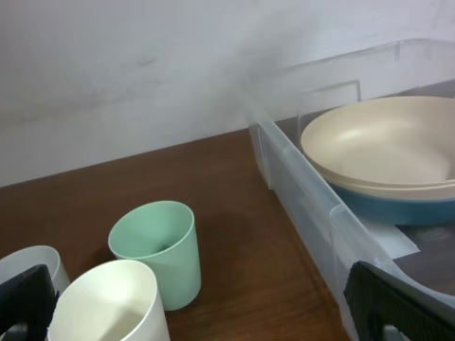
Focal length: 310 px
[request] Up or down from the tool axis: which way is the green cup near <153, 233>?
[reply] down
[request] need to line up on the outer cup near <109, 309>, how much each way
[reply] left: 0.078 m, down: 0.143 m
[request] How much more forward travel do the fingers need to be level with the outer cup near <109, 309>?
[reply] 0.108 m
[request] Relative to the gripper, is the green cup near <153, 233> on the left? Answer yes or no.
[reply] yes
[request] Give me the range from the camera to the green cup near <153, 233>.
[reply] 0.320 m
